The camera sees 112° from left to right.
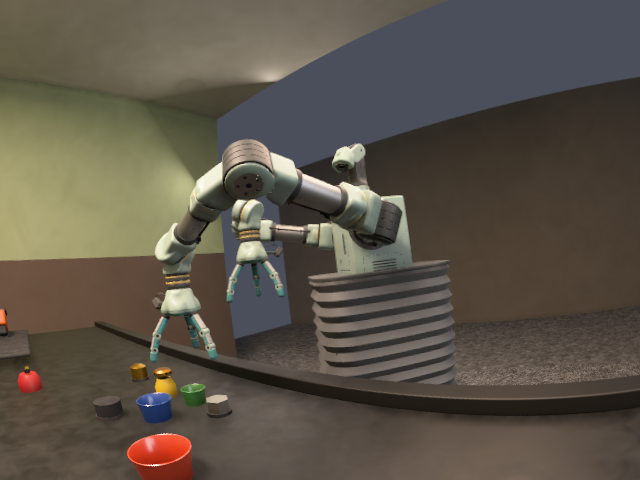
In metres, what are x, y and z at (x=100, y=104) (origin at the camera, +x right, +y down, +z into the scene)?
(-2.161, -1.334, 2.516)

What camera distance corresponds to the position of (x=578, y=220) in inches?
130.09

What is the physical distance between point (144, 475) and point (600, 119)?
5162 mm

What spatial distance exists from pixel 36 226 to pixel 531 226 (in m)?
5.45

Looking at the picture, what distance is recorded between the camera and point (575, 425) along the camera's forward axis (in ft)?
1.07

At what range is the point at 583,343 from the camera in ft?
7.57

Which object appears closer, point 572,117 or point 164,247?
point 164,247

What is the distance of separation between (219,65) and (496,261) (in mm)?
4101

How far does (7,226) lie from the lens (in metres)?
1.77

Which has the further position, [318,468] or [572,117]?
[572,117]

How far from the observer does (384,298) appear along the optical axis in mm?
854

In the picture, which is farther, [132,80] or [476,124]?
[476,124]

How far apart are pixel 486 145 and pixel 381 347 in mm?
4217

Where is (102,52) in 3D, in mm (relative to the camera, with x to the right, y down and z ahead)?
(-1803, -1554, 1970)

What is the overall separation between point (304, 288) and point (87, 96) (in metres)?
4.82

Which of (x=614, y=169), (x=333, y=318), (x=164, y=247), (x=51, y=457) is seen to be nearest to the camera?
(x=51, y=457)

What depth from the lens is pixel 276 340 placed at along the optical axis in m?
4.88

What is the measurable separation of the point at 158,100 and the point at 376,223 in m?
3.24

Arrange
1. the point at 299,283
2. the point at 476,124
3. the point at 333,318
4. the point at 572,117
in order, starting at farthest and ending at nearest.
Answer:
the point at 299,283 > the point at 476,124 > the point at 572,117 > the point at 333,318

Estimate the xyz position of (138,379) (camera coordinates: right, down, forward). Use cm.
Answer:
(-53.8, 41.3, 80.3)

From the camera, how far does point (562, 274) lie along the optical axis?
3.45 metres

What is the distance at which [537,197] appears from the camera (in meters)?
3.65

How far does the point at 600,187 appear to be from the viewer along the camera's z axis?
10.128 ft
